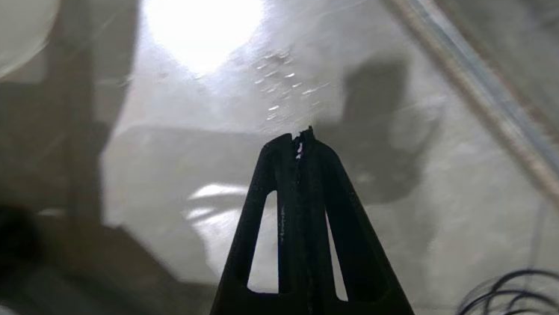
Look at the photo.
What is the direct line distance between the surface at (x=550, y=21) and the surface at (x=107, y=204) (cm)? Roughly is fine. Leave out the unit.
53
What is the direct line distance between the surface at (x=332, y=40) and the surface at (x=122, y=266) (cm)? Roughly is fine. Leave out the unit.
38
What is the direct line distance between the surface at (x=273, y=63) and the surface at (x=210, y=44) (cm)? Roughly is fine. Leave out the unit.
7
